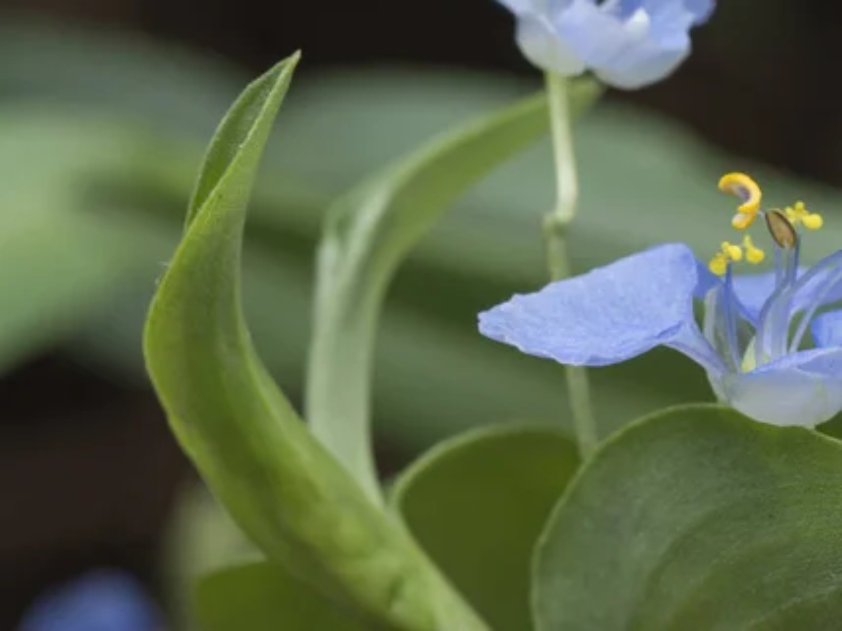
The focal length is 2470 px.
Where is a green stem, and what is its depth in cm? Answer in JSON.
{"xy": [559, 246], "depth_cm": 11.7}
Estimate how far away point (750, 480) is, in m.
0.10
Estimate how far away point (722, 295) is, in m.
0.11
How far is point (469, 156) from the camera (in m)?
0.13
